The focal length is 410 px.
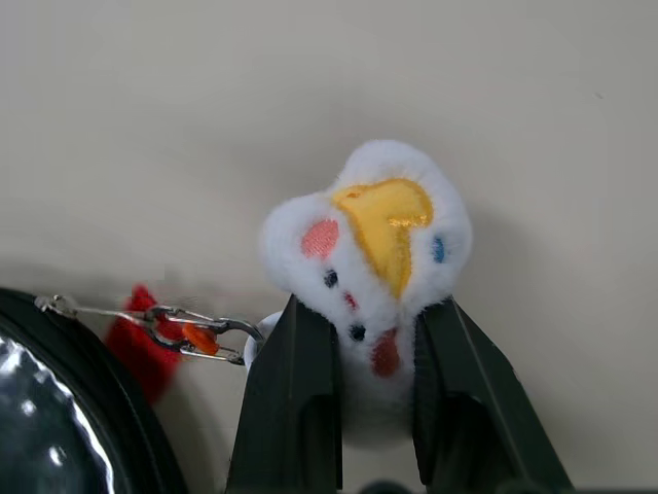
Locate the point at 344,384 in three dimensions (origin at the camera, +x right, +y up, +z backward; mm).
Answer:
(4, -24, -70)

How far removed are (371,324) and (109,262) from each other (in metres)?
0.11

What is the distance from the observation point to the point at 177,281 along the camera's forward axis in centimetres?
13.3

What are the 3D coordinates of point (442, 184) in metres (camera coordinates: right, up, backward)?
(0.024, 0.013, -0.081)

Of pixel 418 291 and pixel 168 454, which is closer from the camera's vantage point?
pixel 418 291

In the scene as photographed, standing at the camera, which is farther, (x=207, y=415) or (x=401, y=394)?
(x=207, y=415)

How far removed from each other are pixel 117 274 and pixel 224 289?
0.04 m

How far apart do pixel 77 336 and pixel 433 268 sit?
0.354 ft

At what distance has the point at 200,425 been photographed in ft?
0.40

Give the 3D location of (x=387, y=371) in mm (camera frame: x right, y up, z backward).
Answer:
(11, -21, -71)

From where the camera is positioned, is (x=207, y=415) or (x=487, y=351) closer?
(x=487, y=351)

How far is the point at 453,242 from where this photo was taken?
0.07 metres

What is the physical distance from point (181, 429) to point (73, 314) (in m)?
0.05

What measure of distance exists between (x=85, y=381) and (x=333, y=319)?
0.09 m

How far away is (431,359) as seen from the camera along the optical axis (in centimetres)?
6.2

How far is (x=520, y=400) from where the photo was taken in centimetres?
6.2

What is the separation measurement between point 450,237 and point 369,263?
0.02 meters

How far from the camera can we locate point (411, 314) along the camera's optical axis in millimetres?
71

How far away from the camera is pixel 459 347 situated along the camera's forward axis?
0.209ft

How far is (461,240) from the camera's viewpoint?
3.01 inches

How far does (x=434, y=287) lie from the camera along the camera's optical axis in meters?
0.07
